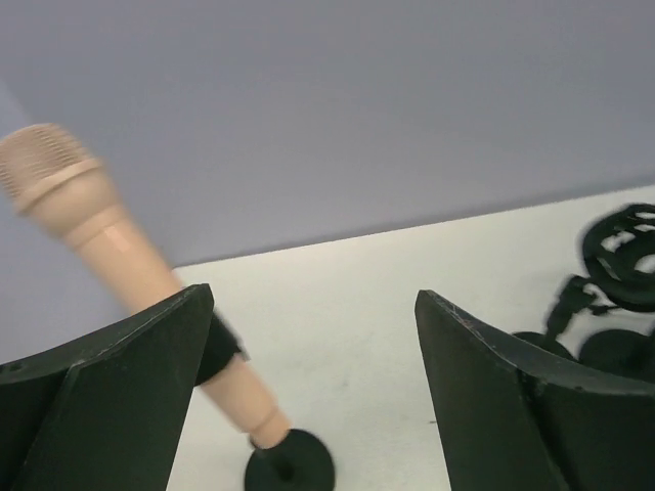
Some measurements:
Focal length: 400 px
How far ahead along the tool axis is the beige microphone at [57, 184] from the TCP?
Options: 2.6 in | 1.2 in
2.6 in
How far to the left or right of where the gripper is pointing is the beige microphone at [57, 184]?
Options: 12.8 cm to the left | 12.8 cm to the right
12.8 cm to the left
